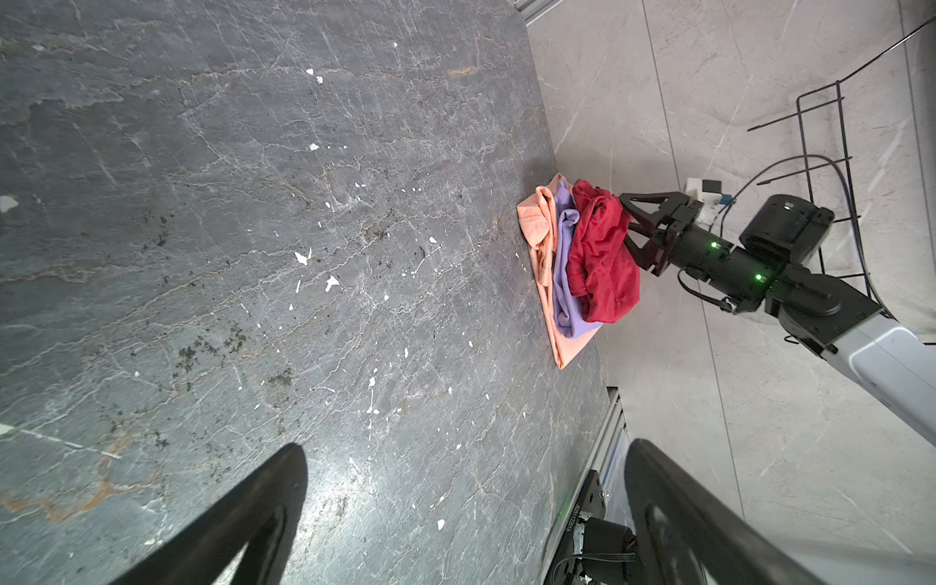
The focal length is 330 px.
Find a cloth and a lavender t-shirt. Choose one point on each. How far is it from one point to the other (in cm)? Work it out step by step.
Cloth: pixel (602, 271), depth ~ 45.4 cm
Lavender t-shirt: pixel (573, 325), depth ~ 45.8 cm
Difference in the image plane ~ 8.1 cm
Depth difference = 45.8 - 45.4 = 0.4 cm
Total distance = sqrt(difference in the image plane**2 + depth difference**2) = sqrt(8.1**2 + 0.4**2) = 8.1 cm
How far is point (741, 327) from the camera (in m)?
0.552
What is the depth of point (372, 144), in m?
0.272
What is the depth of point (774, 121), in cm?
47.5
